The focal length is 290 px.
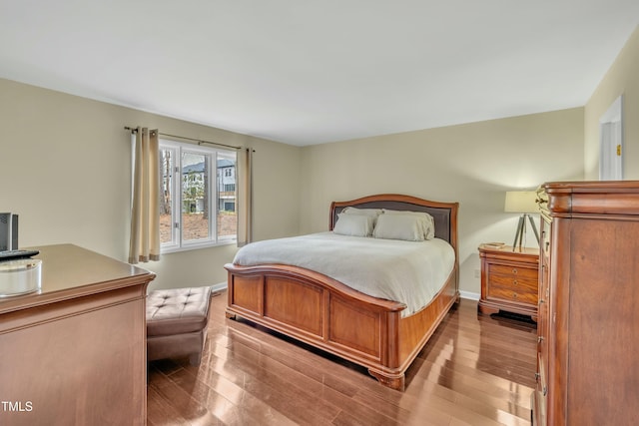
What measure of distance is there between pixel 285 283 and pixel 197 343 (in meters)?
0.85

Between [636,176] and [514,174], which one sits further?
[514,174]

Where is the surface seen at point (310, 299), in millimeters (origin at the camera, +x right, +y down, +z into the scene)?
(-82, 753, 2500)

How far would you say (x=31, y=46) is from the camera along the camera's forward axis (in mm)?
1969

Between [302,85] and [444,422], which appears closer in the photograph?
[444,422]

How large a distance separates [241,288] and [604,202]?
9.49 feet

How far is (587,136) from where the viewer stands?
2.97m

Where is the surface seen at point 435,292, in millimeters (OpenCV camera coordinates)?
(1080, 742, 2676)

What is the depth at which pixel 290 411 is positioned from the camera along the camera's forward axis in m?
1.75

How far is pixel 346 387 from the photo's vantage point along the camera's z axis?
6.49ft

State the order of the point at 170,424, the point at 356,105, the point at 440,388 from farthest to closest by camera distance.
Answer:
the point at 356,105
the point at 440,388
the point at 170,424

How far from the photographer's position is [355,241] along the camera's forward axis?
3.31 metres

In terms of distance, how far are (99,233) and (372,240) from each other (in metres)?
2.97

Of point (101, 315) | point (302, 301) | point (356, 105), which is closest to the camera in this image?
point (101, 315)

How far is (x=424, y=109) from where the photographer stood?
3227 mm

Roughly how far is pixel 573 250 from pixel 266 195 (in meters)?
4.26

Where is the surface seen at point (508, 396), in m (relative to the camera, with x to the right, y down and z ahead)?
(1.23, 1.20, 1.88)

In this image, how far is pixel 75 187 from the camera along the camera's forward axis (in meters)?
2.86

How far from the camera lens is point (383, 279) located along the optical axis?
2070 mm

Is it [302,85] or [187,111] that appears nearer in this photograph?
[302,85]

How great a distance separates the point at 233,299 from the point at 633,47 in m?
3.73

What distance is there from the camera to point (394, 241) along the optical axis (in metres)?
3.33

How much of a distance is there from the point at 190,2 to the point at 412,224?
295cm
